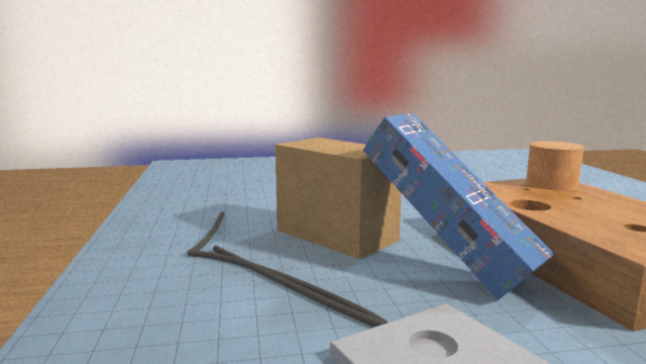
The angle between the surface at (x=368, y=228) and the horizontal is 90 deg.
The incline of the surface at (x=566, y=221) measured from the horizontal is 0 deg.
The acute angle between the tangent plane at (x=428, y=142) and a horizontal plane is 36 deg.
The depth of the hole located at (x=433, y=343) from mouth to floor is 0.006 metres.
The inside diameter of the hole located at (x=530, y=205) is 0.033 metres.
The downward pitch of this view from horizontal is 14 deg.
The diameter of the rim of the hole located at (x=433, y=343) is 0.027 metres.
